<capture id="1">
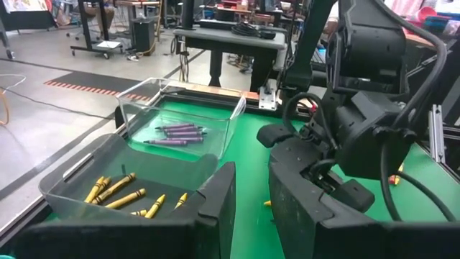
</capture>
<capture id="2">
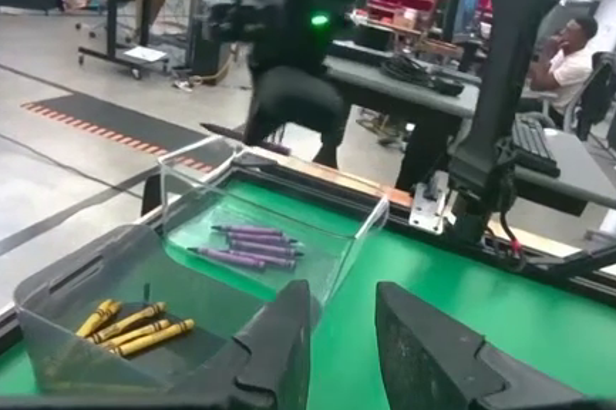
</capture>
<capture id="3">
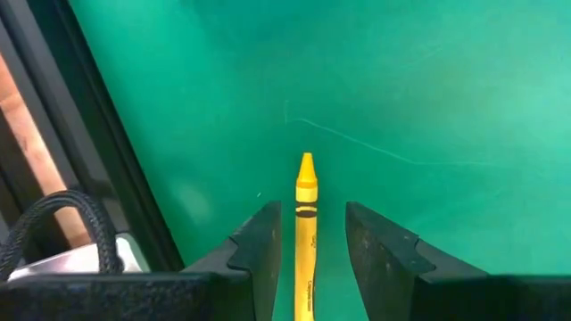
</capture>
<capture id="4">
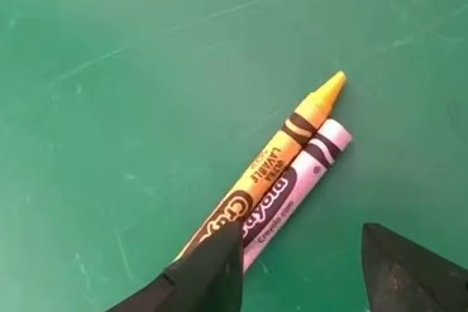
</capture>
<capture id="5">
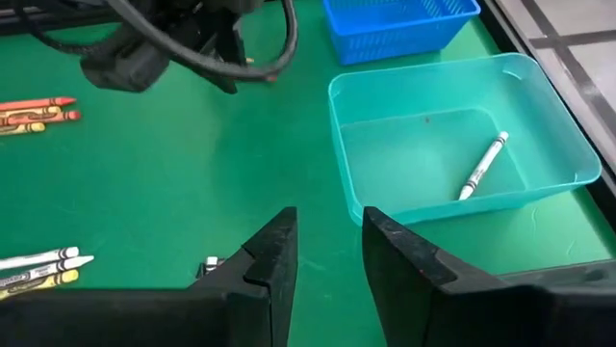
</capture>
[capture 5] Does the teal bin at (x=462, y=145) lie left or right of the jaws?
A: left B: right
B
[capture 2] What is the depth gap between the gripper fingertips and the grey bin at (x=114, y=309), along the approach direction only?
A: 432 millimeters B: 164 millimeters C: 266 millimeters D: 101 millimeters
C
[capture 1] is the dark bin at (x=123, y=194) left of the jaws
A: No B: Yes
B
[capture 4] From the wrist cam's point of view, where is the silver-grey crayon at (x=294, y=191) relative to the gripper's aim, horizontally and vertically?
Left 3 millimeters and up 11 millimeters.
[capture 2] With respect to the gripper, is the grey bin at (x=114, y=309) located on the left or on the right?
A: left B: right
A
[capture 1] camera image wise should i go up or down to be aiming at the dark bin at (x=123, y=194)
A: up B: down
B
